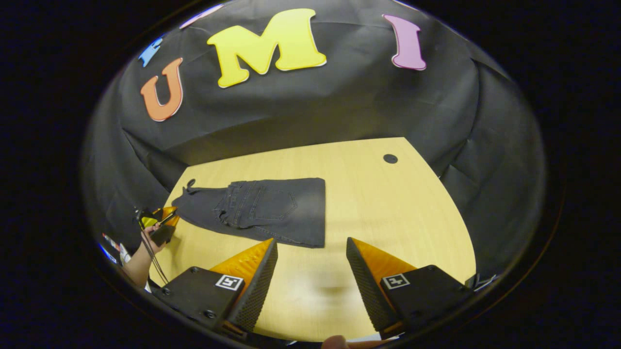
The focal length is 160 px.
1. How far does the camera sit from the black cloth wall at x=311, y=112, in inches? Use a full sentence.
In camera coordinates, the black cloth wall at x=311, y=112 has a depth of 20.0in.
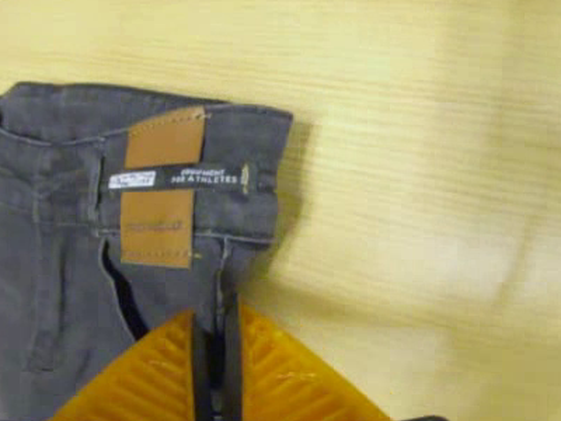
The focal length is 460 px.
2. How far does the camera sit from the waist at x=100, y=170, in inches? Use a full sentence.
In camera coordinates, the waist at x=100, y=170 has a depth of 8.3in.
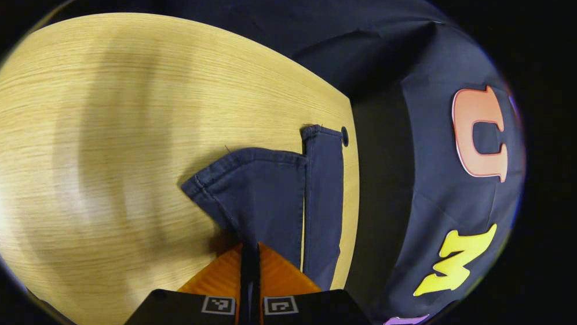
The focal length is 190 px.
3. How far does the camera sit from pixel x=192, y=71, in inches? Use a full sentence.
In camera coordinates, pixel x=192, y=71 has a depth of 5.3in.
